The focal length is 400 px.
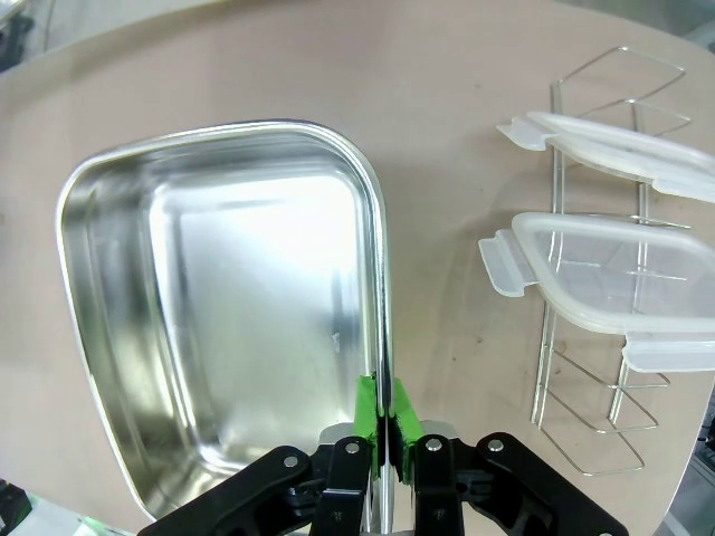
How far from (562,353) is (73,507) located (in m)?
0.64

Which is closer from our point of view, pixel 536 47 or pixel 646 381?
pixel 536 47

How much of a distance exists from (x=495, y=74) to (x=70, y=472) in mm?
653

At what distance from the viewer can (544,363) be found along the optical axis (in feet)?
1.06

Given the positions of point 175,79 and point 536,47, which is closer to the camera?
point 536,47

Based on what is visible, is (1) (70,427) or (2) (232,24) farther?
(1) (70,427)

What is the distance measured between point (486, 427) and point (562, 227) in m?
0.18

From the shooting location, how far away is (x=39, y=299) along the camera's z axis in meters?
0.36

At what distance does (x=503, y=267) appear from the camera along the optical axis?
213 millimetres

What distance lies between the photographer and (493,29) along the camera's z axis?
0.933 feet

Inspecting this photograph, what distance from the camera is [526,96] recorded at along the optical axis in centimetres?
29.2

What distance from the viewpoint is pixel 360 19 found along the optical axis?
29.2 centimetres

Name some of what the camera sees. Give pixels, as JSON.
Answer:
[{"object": "wire rack", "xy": [591, 369]}]

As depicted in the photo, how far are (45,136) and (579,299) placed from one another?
1.637 ft

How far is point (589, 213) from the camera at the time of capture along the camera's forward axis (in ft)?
0.99

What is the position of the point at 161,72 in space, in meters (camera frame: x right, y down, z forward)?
(-0.181, -0.191, 0.310)

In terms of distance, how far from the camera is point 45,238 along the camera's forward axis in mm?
344

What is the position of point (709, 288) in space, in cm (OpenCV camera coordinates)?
(35.2, 0.9, 29.6)
